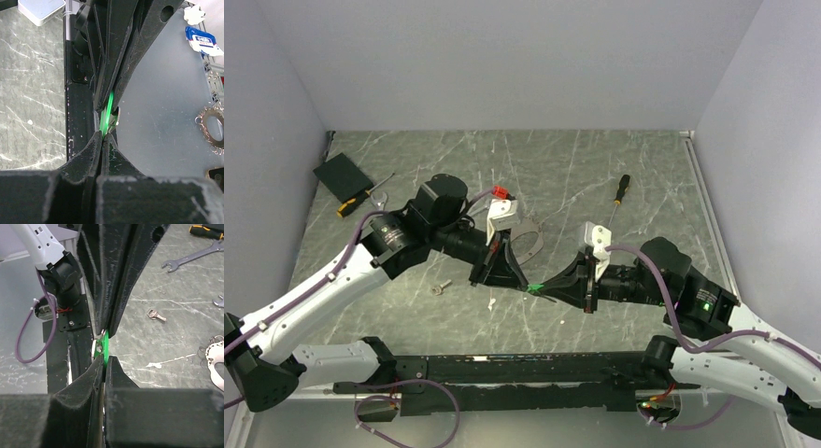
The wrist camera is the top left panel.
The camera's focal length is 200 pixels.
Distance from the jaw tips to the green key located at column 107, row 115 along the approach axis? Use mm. Something like 10 mm.
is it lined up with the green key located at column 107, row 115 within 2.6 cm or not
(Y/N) Y
